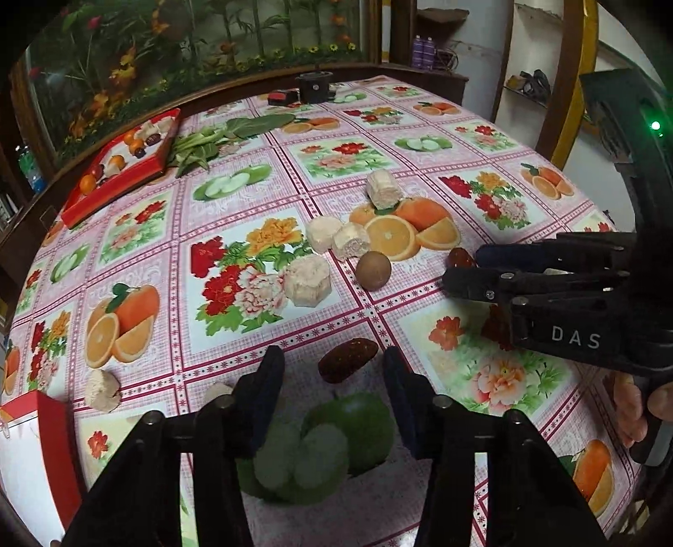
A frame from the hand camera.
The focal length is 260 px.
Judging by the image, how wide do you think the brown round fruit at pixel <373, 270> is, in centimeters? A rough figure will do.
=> 2
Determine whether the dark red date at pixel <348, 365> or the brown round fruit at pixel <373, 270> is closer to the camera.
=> dark red date
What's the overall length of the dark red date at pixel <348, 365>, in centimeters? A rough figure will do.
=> 3
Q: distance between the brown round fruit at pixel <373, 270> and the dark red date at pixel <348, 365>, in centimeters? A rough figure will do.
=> 5
